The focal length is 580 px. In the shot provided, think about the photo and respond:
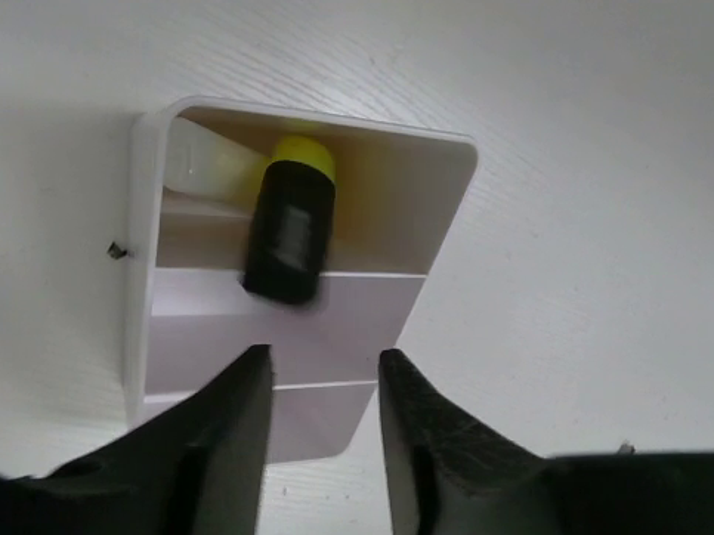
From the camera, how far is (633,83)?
375 millimetres

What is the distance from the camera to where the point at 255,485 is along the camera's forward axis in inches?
4.85

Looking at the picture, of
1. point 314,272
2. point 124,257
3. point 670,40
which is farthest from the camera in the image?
point 670,40

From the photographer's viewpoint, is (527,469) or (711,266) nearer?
(527,469)

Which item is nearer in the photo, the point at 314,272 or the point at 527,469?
the point at 527,469

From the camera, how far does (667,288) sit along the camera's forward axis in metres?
0.44

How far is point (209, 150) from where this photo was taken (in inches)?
7.28

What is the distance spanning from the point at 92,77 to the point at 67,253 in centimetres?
7.8

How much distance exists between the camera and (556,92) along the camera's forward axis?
0.35 m

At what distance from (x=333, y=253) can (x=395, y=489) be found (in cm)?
10.7

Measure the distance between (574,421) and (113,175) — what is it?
0.36 metres

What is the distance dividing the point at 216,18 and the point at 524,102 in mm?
181

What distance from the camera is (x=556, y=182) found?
14.51 inches

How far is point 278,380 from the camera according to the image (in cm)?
22.3

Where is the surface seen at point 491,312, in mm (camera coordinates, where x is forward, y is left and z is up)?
(371, -86, -29)

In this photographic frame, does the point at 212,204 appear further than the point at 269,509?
No

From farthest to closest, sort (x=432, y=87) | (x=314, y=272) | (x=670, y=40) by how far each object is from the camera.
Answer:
(x=670, y=40)
(x=432, y=87)
(x=314, y=272)

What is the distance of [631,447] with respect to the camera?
465 millimetres

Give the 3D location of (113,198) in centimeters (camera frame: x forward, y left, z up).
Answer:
(26.2, 11.1, 3.1)

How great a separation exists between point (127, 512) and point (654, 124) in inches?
16.55

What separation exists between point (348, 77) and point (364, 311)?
137mm

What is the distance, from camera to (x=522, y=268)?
0.37 m

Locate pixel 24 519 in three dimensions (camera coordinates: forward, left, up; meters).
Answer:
(0.043, 0.026, -0.019)
